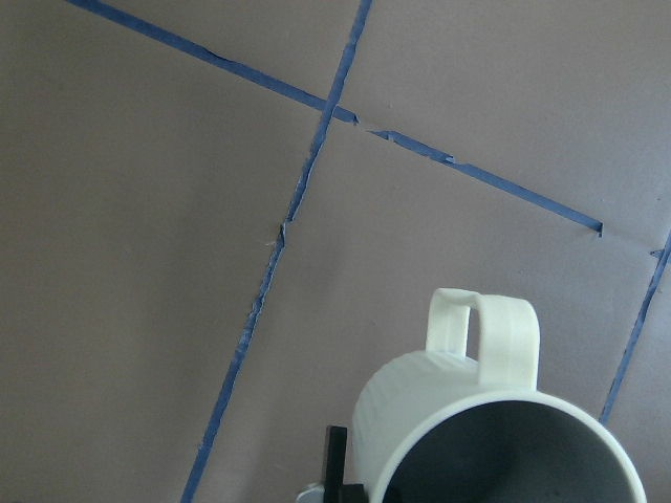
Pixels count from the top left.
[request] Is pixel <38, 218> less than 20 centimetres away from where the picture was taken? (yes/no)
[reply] No
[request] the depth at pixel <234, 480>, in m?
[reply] I'd estimate 0.430 metres.
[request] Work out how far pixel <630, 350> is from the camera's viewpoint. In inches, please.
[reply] Maybe 20.5 inches.
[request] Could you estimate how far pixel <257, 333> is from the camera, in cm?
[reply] I'd say 42.2 centimetres.
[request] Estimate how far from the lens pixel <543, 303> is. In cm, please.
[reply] Its depth is about 48.9 centimetres.
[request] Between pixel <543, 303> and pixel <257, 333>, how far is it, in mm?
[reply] That's roughly 284 millimetres.
